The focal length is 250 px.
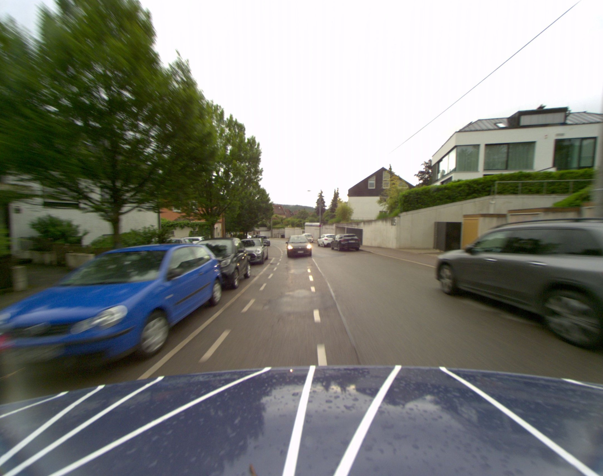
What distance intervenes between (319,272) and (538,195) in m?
17.0

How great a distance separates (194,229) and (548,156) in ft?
114

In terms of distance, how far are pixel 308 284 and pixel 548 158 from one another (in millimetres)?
27932

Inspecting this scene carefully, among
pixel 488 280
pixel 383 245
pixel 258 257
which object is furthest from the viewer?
pixel 383 245

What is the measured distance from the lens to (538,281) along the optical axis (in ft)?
11.6

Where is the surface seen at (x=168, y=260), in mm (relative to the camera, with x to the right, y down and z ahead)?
(-2219, 374, 4386)

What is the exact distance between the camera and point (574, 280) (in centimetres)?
307

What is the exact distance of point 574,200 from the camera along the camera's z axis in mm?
13745

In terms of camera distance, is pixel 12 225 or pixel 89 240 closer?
pixel 12 225

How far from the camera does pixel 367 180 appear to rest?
4485cm

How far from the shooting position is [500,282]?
13.8ft

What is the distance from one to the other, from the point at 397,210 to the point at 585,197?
37.5 ft

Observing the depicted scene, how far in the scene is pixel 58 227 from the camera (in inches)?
442

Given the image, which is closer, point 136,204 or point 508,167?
point 136,204

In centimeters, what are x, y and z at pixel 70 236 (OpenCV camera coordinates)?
(-968, -8, 1118)

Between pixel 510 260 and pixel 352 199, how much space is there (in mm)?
42892

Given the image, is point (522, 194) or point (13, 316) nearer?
point (13, 316)

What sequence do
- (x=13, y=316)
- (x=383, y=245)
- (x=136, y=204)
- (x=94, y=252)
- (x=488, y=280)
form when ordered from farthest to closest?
1. (x=383, y=245)
2. (x=94, y=252)
3. (x=136, y=204)
4. (x=488, y=280)
5. (x=13, y=316)

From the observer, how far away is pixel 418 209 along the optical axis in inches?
769

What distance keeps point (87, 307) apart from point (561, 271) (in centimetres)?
620

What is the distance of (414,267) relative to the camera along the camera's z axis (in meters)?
11.2

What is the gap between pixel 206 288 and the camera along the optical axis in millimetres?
5367

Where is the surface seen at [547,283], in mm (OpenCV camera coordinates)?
(3490, 640, 3402)
